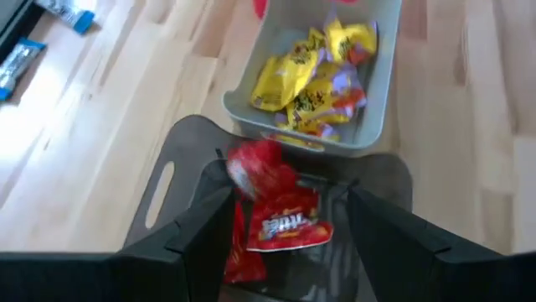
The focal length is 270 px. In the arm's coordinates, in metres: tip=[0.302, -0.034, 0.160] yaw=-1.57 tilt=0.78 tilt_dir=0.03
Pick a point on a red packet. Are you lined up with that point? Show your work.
Red packet: pixel (255, 164)
Where the gripper would land, going straight down: (287, 242)
Gap right in the image ~ -0.026 m
Gap up in the image ~ 0.059 m
Image right, in the arm's axes = (cos(yaw), sin(yaw)) = (cos(-1.57), sin(-1.57)) = (0.001, -1.000)
Image up, in the arm's axes = (-sin(yaw), cos(yaw)) = (1.000, 0.001)
Move = gap right * image right + gap up * image up = -0.026 * (0.001, -1.000) + 0.059 * (1.000, 0.001) = (0.059, 0.026) m
Target = tip + move = (0.302, -0.034) + (0.059, 0.026) = (0.361, -0.008) m
Distance to move = sqrt(0.059**2 + 0.026**2) = 0.064 m
Lined up (within 0.02 m)? 0.064 >= 0.02, so no
